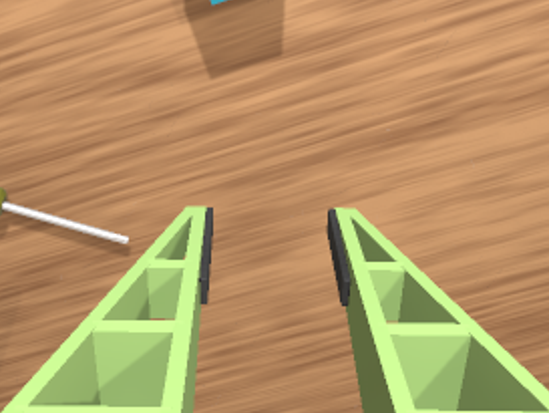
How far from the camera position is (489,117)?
44.1 centimetres

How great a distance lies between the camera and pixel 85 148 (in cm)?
43.9

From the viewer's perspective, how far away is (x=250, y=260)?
0.48 meters

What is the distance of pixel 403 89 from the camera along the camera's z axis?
42.9 centimetres

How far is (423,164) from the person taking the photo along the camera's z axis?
0.46 metres

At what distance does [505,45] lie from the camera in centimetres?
41.8

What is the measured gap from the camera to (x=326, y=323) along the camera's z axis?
20.23 inches
